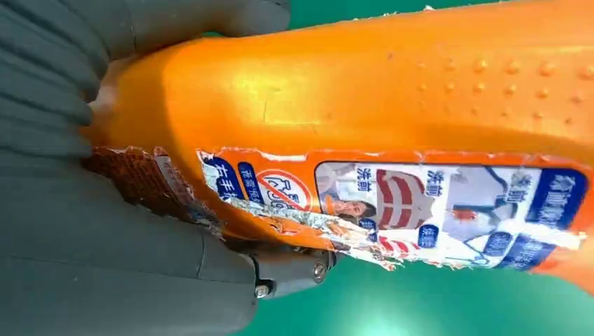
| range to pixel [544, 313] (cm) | 20 |
